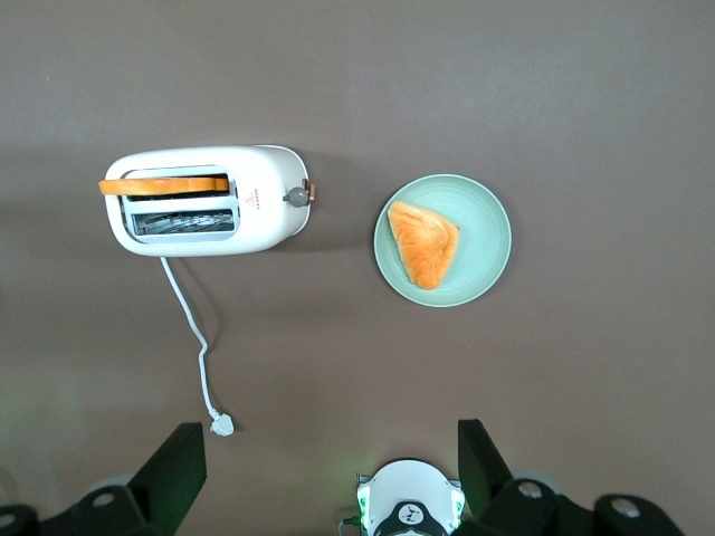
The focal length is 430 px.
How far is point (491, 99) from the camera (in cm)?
60.2
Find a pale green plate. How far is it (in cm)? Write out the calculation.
Location: (458, 198)
Opposite edges: (374, 240), (511, 240)
Size in the image = 511 - 374 = 137 px
True size ≈ 20.0 cm
Distance = focal length * true size / size in the image = 430 * 20.0 / 137 = 62.8 cm
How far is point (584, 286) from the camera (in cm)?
65.2
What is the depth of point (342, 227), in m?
0.666
